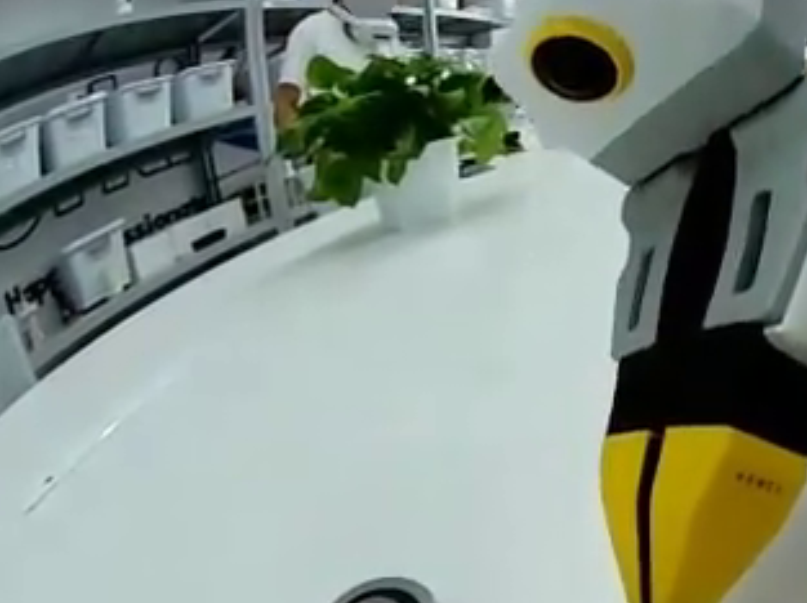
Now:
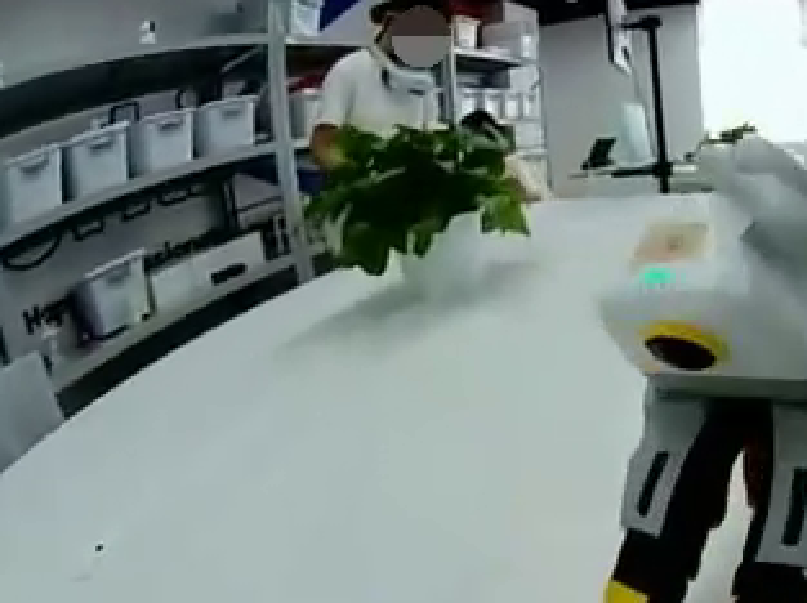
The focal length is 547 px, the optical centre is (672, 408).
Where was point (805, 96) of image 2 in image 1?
hidden
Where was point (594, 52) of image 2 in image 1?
hidden
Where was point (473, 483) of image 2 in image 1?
[432, 370]
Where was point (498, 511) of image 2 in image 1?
[457, 393]
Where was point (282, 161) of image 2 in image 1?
[261, 125]
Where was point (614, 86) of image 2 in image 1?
hidden
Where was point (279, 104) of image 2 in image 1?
[258, 69]
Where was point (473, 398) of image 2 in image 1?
[441, 300]
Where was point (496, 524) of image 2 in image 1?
[452, 405]
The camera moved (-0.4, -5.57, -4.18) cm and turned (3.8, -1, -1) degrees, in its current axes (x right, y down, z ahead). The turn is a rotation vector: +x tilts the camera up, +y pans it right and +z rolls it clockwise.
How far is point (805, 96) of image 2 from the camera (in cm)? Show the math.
Match in image 1: hidden, so can't triangulate
Estimated depth ≈ 476.9 cm
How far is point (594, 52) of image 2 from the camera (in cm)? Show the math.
Match in image 1: hidden, so can't triangulate
Estimated depth ≈ 484.1 cm
